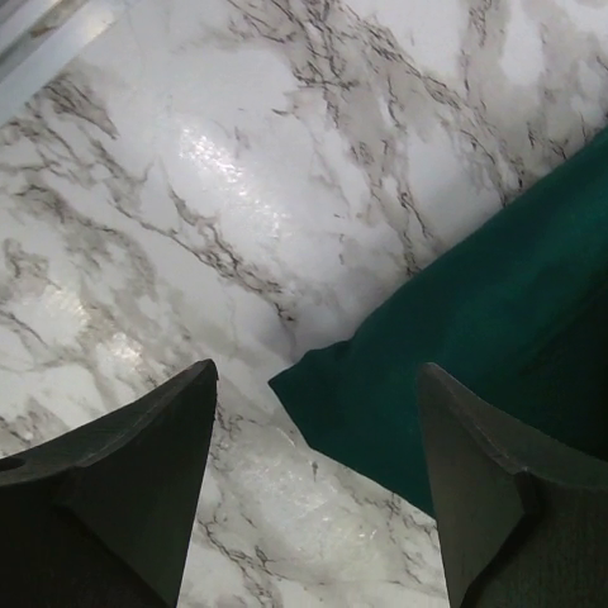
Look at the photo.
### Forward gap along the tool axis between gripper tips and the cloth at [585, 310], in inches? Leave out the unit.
4.0

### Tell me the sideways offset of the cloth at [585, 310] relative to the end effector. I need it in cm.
14.9 to the right

